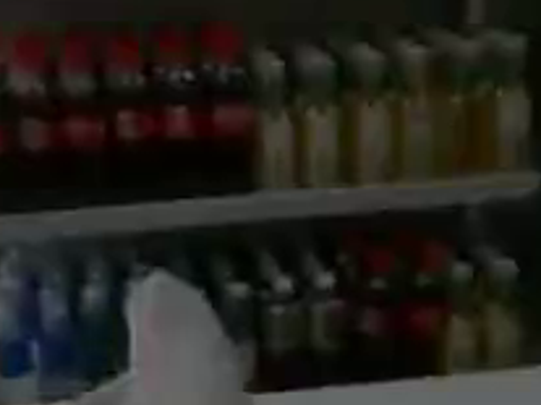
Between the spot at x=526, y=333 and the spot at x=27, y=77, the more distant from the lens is the spot at x=526, y=333.
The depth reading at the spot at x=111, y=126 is 126 cm.
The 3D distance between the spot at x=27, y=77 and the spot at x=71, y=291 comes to 37 cm.
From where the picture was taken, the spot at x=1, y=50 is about 132 cm away.
